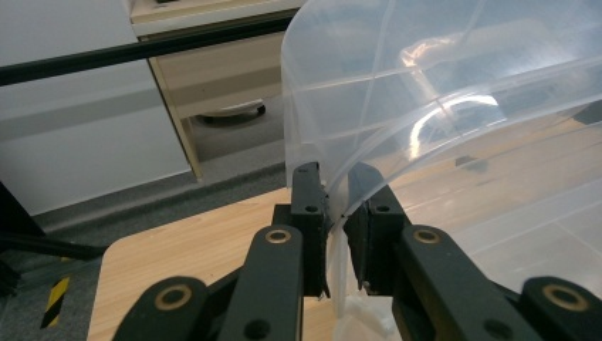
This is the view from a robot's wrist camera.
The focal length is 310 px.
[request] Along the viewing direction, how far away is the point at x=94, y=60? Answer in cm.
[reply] 81.8
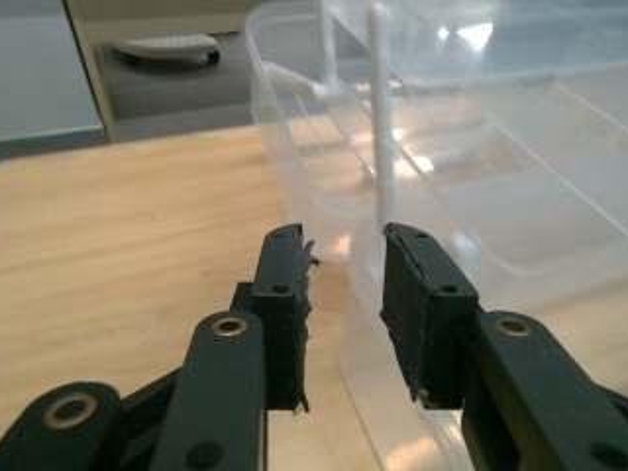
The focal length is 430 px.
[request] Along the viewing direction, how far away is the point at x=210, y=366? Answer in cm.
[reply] 6.0
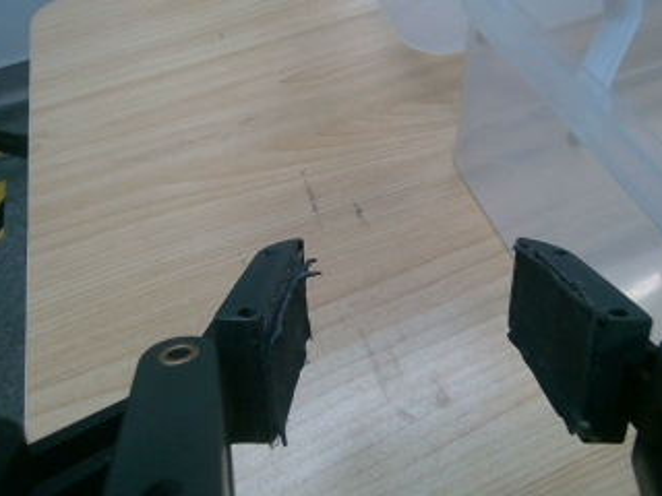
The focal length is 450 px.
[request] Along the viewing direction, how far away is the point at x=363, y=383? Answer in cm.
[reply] 18.9
